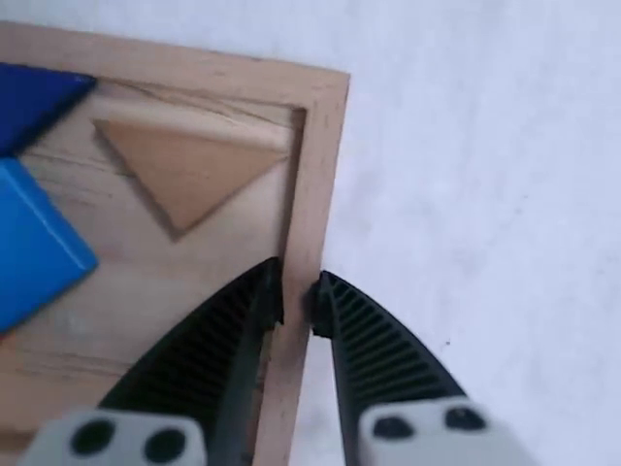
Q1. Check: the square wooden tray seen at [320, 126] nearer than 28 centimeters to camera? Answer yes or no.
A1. Yes.

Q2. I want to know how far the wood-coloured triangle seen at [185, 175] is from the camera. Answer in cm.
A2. The depth is 13.3 centimeters.

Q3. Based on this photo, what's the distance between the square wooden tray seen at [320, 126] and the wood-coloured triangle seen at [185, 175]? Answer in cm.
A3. That's roughly 4.3 centimeters.

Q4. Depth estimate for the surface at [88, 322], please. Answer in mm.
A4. The camera is 139 millimeters from the surface at [88, 322].

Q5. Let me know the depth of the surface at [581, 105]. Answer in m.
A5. Roughly 0.134 meters.

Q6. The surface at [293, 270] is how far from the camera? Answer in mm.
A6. Depth: 133 millimeters.

